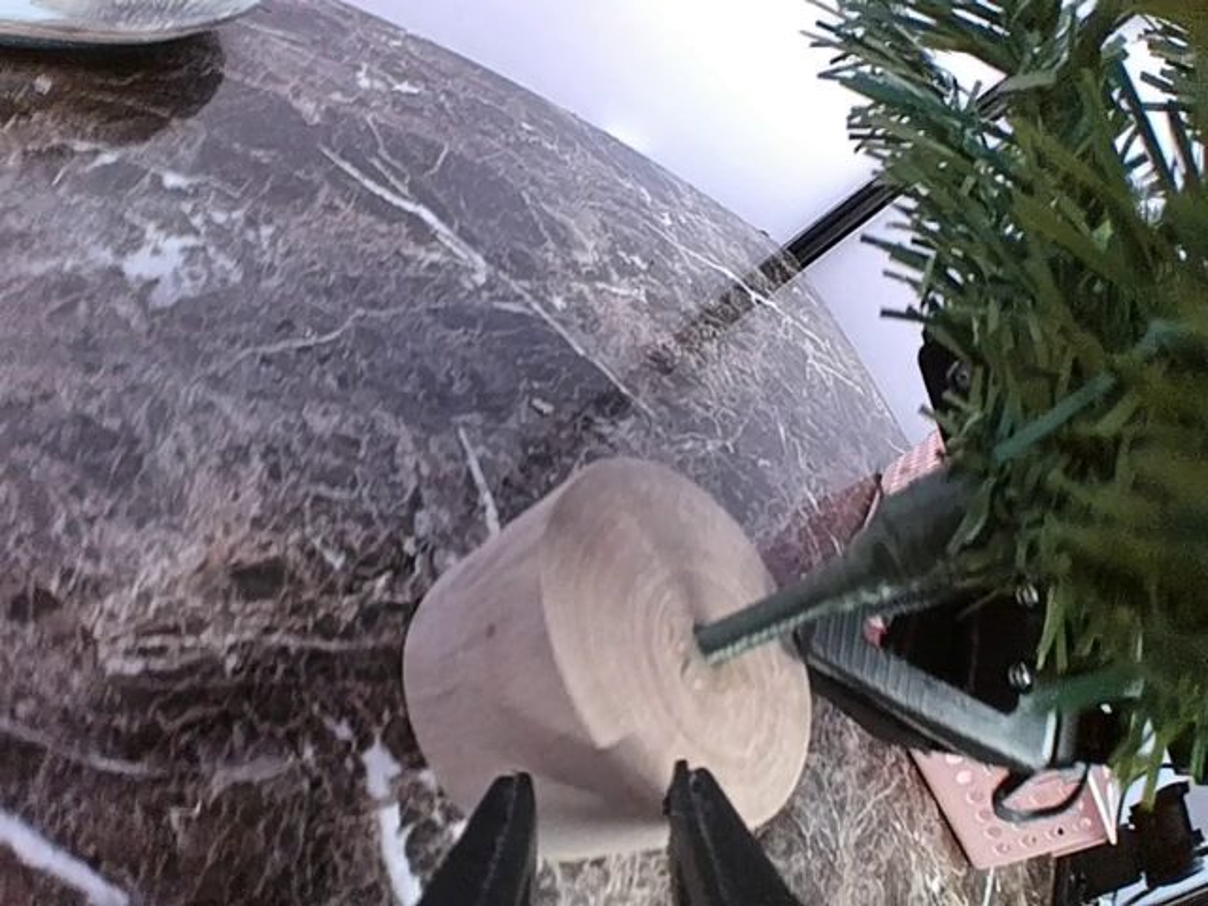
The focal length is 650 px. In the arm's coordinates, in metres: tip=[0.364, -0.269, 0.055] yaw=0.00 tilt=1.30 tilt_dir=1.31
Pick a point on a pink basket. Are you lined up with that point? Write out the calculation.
Pink basket: pixel (963, 784)
Spot straight below the gripper: (583, 804)
Gap right in the image ≈ 0.271 m
Gap up in the image ≈ 0.037 m
Image right, in the arm's axes = (cos(yaw), sin(yaw)) = (cos(0.00), sin(0.00)) = (1.000, 0.000)
Image up, in the arm's axes = (-sin(yaw), cos(yaw)) = (0.000, 1.000)
Move = gap right × image right + gap up × image up = 0.271 × (1.000, 0.000) + 0.037 × (0.000, 1.000) = (0.271, 0.037) m
Target = tip + move = (0.364, -0.269) + (0.271, 0.037) = (0.635, -0.232) m
Distance to move = √(0.271² + 0.037²) = 0.274 m
Lined up (within 0.02 m)? 0.274 ≥ 0.02, so no
